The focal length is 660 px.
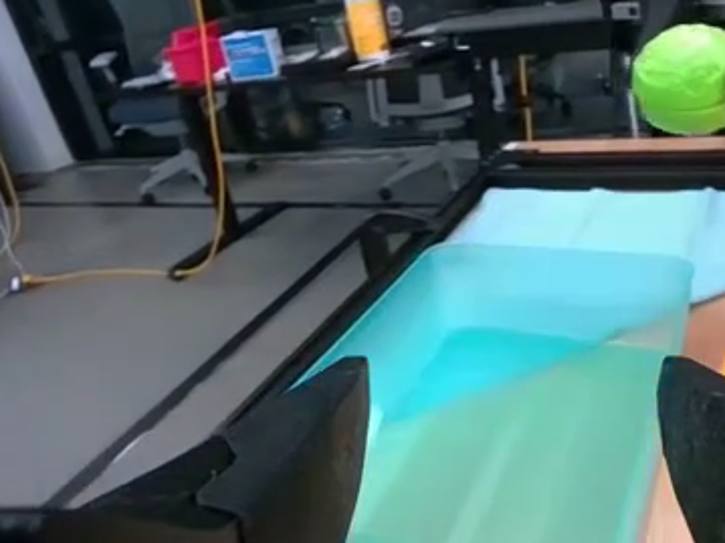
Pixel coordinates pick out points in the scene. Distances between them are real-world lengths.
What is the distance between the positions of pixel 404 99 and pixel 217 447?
309.3 centimetres

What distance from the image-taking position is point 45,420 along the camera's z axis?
6.952 feet

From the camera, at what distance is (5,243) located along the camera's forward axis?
3742 mm

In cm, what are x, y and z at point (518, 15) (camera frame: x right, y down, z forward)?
(25.4, -41.7, 103.5)

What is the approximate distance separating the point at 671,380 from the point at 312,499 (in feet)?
0.183

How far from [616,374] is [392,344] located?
0.487 feet

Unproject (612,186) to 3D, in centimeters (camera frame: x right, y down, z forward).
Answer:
(27.0, -9.2, 67.5)

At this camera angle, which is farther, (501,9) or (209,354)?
(209,354)

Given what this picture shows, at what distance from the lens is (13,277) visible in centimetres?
330.2

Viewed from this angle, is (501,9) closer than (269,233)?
Yes

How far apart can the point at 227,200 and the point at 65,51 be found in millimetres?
2088

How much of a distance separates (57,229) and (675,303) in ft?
12.747

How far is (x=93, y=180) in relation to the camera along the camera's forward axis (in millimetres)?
4570

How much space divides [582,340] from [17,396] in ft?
7.401

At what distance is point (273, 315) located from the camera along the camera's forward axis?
237.9 centimetres

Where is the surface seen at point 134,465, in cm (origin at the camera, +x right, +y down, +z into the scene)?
(-58.9, 51.0, 181.5)

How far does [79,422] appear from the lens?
2062 millimetres

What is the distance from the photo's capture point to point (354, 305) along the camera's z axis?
1.752 feet

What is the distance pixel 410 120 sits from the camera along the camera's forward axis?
3078mm

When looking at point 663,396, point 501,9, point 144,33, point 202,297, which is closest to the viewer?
point 663,396

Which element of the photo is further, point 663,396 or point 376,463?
point 376,463

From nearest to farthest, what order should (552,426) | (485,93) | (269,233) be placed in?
1. (552,426)
2. (485,93)
3. (269,233)

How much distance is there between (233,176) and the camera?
4.054 m
